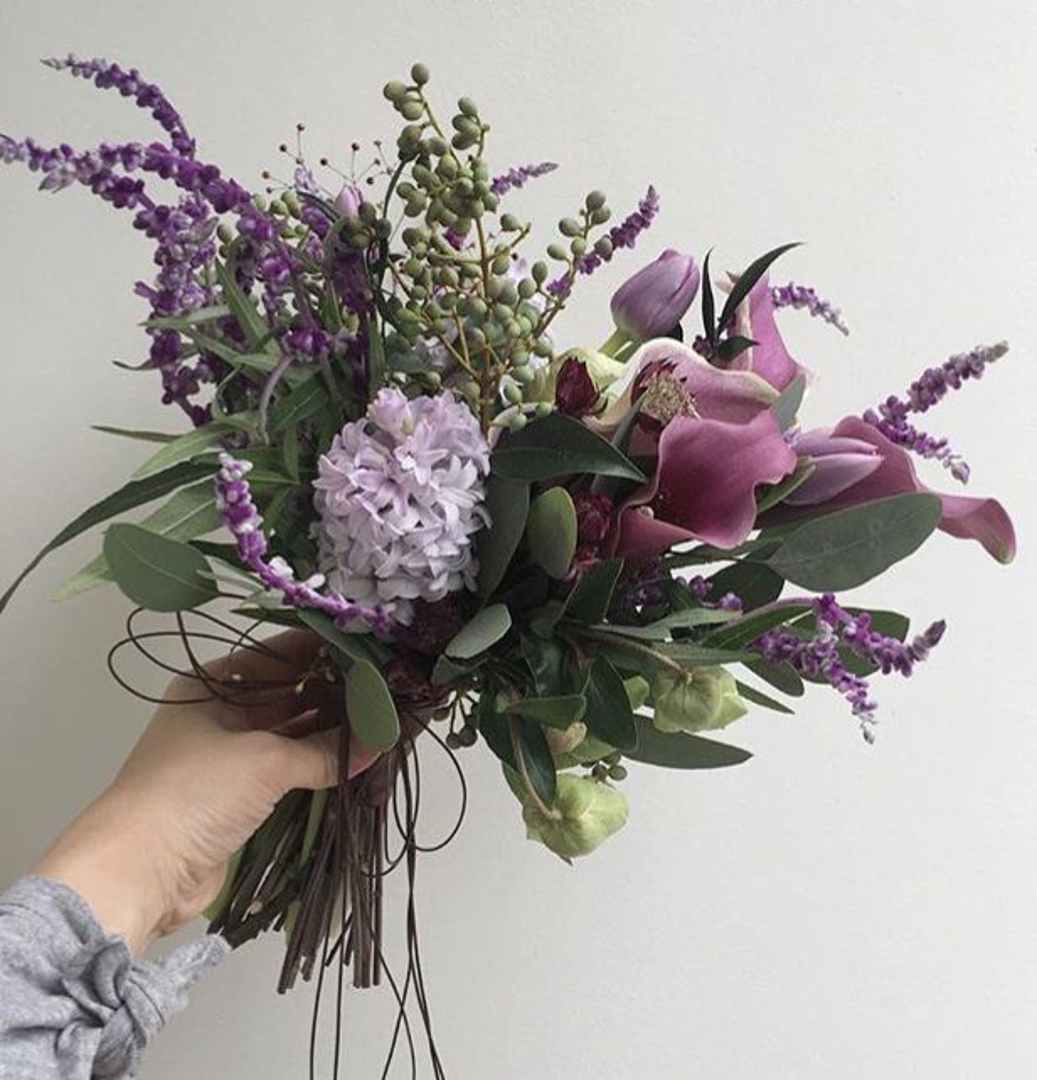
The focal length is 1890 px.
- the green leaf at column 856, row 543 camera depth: 81.2 cm
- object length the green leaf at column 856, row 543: 7.5 cm
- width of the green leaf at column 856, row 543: 3.2 cm
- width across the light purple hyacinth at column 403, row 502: 7.7 cm
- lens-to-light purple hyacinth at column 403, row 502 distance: 82.0 cm
